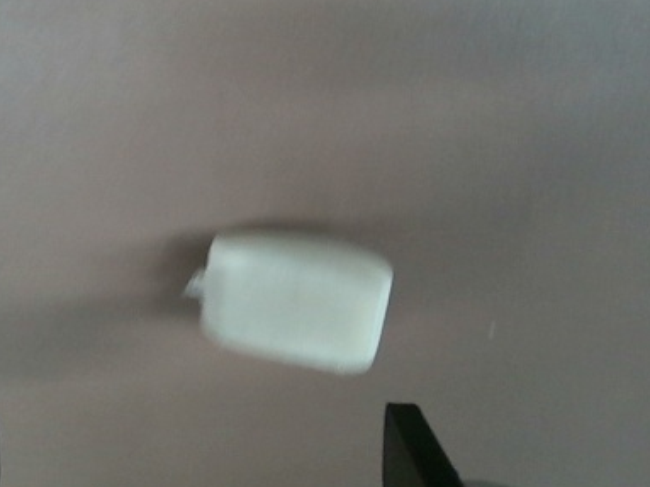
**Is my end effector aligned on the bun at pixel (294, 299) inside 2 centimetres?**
No

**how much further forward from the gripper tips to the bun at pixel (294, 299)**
5.5 centimetres

